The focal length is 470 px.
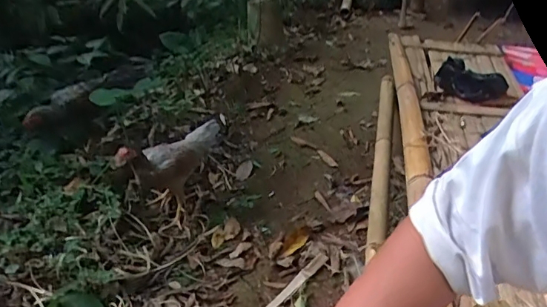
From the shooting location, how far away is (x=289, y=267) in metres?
1.481

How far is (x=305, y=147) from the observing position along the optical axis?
85.85 inches

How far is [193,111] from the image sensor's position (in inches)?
91.13

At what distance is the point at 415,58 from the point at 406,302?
146.1 centimetres

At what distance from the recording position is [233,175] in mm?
1957

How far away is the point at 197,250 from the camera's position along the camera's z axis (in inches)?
61.32

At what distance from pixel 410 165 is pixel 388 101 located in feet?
2.460

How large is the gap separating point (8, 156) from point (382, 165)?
1409 millimetres

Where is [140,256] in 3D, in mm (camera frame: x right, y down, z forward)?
(-429, 331, 1529)

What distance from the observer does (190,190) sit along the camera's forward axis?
1797mm

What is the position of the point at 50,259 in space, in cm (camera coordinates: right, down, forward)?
(-60.7, 28.8, 129.2)

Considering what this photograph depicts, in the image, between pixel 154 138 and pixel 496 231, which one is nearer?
pixel 496 231

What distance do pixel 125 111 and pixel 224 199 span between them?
2.767 ft

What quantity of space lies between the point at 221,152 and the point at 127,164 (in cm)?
53.2

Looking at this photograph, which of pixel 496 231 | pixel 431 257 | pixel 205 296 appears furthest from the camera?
pixel 205 296

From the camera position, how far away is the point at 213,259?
4.985 feet

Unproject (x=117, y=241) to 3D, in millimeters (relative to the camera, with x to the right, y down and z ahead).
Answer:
(-500, 281, 1519)

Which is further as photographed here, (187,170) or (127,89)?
(127,89)

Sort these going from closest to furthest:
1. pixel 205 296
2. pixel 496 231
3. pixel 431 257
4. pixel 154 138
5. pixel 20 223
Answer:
pixel 496 231 < pixel 431 257 < pixel 205 296 < pixel 20 223 < pixel 154 138

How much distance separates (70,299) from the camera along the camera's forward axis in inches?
46.75

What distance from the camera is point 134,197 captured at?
5.571 feet

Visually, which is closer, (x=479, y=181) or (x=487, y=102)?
(x=479, y=181)
